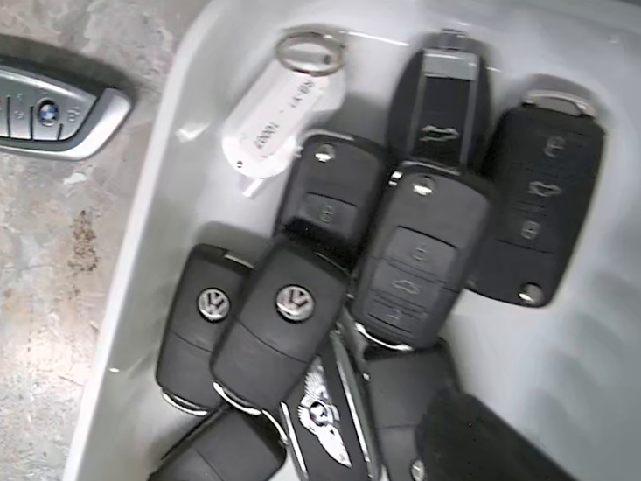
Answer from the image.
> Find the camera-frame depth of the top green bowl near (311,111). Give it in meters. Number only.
not found
